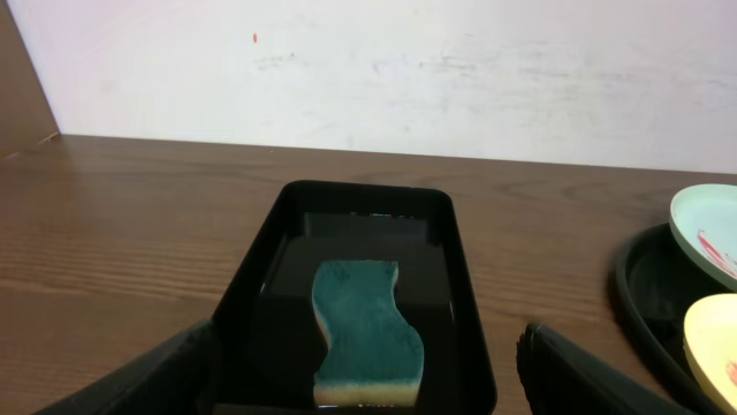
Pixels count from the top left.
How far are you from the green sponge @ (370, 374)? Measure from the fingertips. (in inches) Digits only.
6.4
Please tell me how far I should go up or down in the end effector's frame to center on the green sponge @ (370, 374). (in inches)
5.1 down
